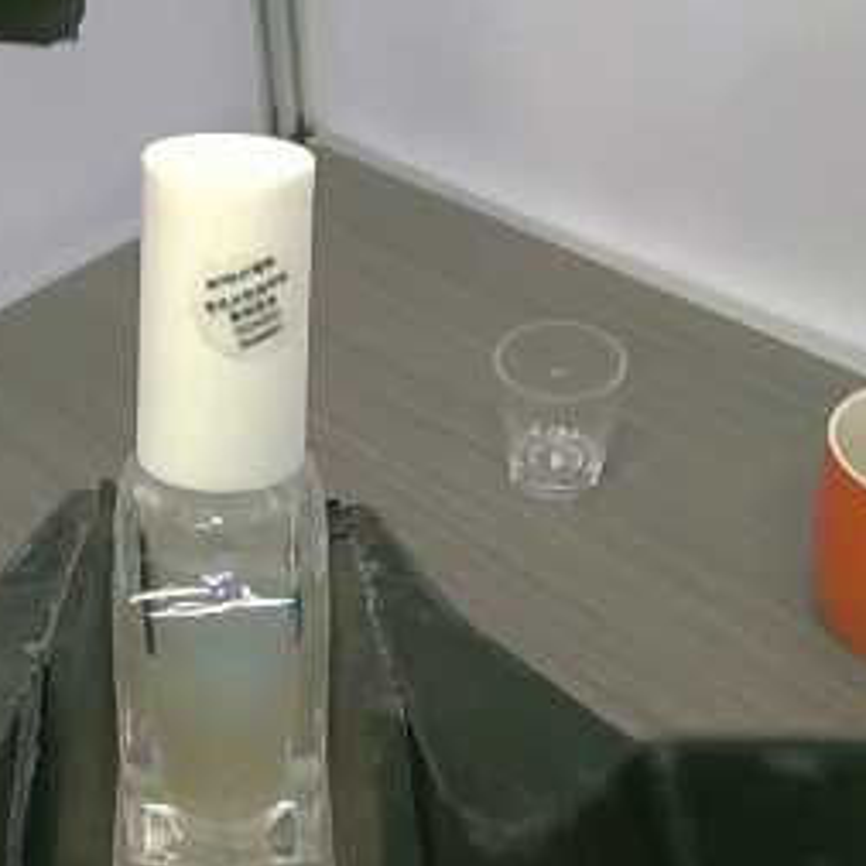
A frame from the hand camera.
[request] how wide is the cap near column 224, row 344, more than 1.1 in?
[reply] no
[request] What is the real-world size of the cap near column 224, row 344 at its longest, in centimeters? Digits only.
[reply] 3.2
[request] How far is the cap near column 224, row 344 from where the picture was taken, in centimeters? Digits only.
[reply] 11.8
